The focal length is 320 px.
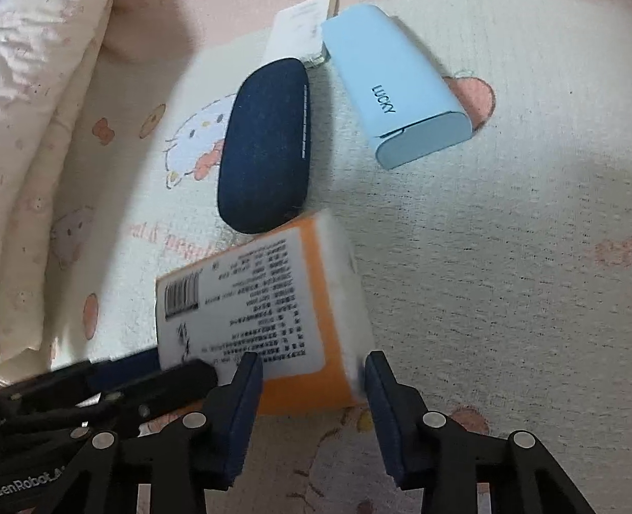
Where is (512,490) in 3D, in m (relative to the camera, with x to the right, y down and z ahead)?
(0.048, 0.055, 0.049)

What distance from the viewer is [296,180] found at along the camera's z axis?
0.710 feet

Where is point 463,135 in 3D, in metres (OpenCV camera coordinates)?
(0.092, -0.077, 0.172)

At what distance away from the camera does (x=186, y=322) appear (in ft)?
0.508

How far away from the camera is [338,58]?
205mm

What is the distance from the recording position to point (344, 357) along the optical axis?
11.9cm

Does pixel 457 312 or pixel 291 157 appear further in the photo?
pixel 291 157

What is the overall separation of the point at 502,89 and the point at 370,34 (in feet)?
0.348

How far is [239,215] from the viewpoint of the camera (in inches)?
8.92

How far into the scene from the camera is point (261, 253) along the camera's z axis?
145mm

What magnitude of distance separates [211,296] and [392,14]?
12.53 inches

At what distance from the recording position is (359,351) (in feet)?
0.410

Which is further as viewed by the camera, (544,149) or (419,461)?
(544,149)

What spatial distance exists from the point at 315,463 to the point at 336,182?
18.4 cm

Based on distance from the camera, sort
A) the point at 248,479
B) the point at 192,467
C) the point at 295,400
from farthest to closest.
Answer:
1. the point at 248,479
2. the point at 295,400
3. the point at 192,467

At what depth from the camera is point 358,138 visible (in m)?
0.222

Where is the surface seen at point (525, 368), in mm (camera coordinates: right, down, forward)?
(109, 56, 129)

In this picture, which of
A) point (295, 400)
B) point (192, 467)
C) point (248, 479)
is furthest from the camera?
point (248, 479)

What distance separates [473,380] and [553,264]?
7.7 centimetres

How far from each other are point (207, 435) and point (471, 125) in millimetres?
203

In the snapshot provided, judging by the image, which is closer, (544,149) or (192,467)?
(192,467)

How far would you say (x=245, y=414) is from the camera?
0.087 m

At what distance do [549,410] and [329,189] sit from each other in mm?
198
